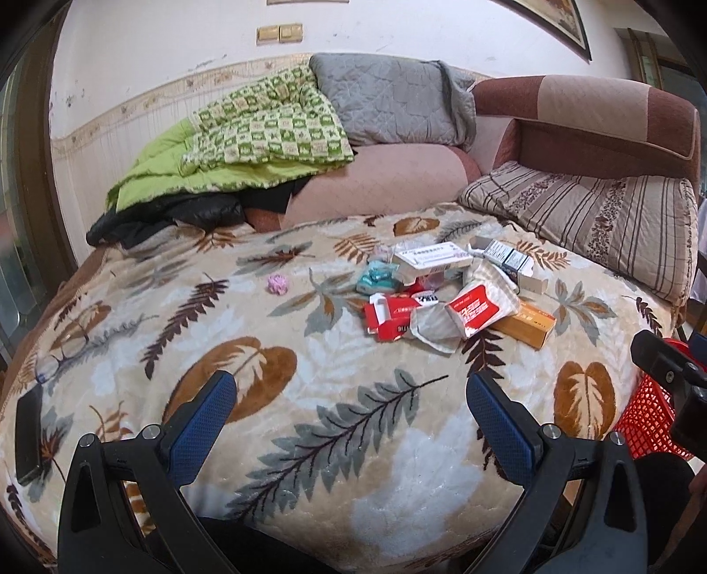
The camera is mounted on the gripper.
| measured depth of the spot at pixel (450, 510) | 138 mm. |
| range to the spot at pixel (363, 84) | 691 mm. |
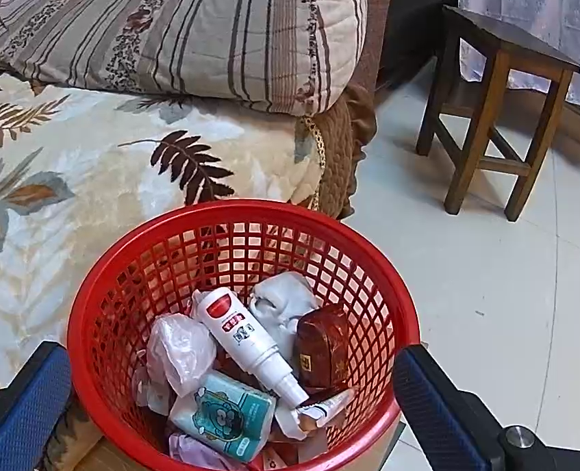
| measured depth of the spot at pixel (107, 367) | 238 mm. |
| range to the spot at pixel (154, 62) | 455 mm. |
